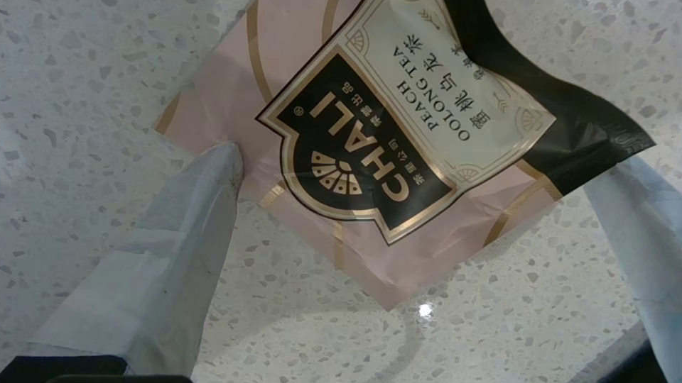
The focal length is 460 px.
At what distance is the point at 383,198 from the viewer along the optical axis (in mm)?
146

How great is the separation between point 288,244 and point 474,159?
0.223ft

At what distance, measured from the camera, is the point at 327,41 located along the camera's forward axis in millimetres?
131

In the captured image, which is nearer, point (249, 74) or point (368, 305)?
point (249, 74)

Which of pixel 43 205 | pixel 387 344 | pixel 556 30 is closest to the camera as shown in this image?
pixel 556 30

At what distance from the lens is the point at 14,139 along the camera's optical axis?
142mm

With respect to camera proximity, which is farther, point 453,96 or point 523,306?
point 523,306

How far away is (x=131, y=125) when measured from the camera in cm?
14.0

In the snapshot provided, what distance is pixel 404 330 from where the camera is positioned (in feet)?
0.58

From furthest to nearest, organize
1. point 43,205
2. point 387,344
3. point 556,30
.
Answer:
1. point 387,344
2. point 43,205
3. point 556,30

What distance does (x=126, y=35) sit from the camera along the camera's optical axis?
0.13 meters

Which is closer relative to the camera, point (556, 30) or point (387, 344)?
point (556, 30)

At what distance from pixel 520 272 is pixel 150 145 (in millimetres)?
132

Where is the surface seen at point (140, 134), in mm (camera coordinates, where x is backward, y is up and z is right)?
(-141, 17, -60)

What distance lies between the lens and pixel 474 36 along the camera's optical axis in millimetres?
128

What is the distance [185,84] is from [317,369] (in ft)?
0.39

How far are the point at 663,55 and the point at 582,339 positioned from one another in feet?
0.35

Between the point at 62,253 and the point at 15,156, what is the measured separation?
3.6cm

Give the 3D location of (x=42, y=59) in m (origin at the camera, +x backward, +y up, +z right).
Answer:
(-0.131, 0.037, -0.083)

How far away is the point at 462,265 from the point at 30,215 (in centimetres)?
14.4

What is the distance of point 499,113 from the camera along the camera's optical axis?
0.13 meters

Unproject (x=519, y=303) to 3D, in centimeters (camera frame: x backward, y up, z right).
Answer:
(-17.0, -4.2, 6.7)

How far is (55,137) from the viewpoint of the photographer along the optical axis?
14.2cm
